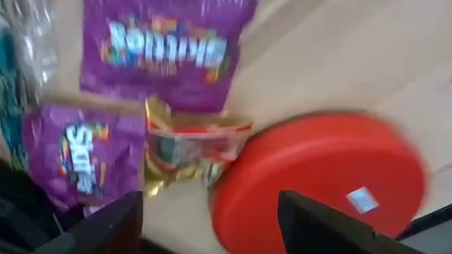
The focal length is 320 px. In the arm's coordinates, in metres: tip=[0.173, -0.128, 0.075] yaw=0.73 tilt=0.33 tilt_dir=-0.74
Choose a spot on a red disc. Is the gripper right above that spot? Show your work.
Red disc: pixel (316, 187)
Where the gripper would land: (199, 91)
Error right in the picture: about 0.072 m
Error up in the picture: about -0.056 m
Picture right, in the arm's axes = (cos(yaw), sin(yaw)) = (cos(0.73), sin(0.73)) = (0.745, 0.667)
Picture up, in the arm's axes = (-sin(yaw), cos(yaw)) = (-0.667, 0.745)
Move = error right * picture right + error up * picture up = 0.072 * (0.745, 0.667) + (-0.056) * (-0.667, 0.745) = (0.091, 0.006) m
Goal = tip + move = (0.173, -0.128) + (0.091, 0.006) = (0.264, -0.122) m
Distance to move = sqrt(0.091^2 + 0.006^2) = 0.091 m
Lined up (within 0.02 m)? 0.091 >= 0.02, so no
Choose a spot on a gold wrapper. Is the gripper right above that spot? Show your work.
Gold wrapper: pixel (189, 148)
Where the gripper would land: (199, 91)
Error right in the picture: about -0.006 m
Error up in the picture: about -0.027 m
Picture right, in the arm's axes = (cos(yaw), sin(yaw)) = (cos(0.73), sin(0.73)) = (0.745, 0.667)
Picture up, in the arm's axes = (-sin(yaw), cos(yaw)) = (-0.667, 0.745)
Move = error right * picture right + error up * picture up = -0.006 * (0.745, 0.667) + (-0.027) * (-0.667, 0.745) = (0.014, -0.024) m
Goal = tip + move = (0.173, -0.128) + (0.014, -0.024) = (0.187, -0.152) m
Distance to move = sqrt(0.014^2 + (-0.024)^2) = 0.028 m
Lined up (within 0.02 m)? 0.028 >= 0.02, so no
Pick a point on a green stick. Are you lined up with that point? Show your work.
Green stick: pixel (2, 70)
Where the gripper would land: (199, 91)
Error right in the picture: about -0.103 m
Error up in the picture: about 0.014 m
Picture right, in the arm's axes = (cos(yaw), sin(yaw)) = (cos(0.73), sin(0.73)) = (0.745, 0.667)
Picture up, in the arm's axes = (-sin(yaw), cos(yaw)) = (-0.667, 0.745)
Move = error right * picture right + error up * picture up = -0.103 * (0.745, 0.667) + 0.014 * (-0.667, 0.745) = (-0.086, -0.058) m
Goal = tip + move = (0.173, -0.128) + (-0.086, -0.058) = (0.087, -0.186) m
Distance to move = sqrt((-0.086)^2 + (-0.058)^2) = 0.104 m
Lined up (within 0.02 m)? 0.104 >= 0.02, so no
